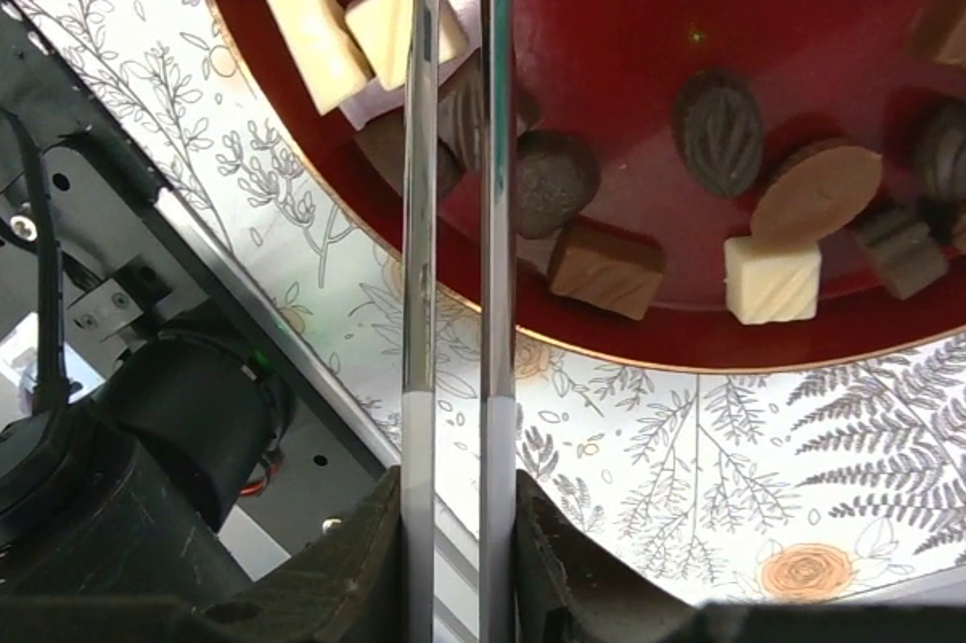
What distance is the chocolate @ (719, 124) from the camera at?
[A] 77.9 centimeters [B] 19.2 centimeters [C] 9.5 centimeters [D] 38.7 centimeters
B
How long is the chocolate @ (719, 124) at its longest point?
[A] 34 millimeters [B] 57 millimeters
A
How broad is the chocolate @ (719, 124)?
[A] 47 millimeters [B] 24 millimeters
B
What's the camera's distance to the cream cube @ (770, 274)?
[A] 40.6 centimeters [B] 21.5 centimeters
B
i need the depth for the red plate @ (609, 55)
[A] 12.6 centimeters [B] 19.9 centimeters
B
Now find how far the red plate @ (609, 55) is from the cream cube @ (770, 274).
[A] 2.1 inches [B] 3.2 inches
B
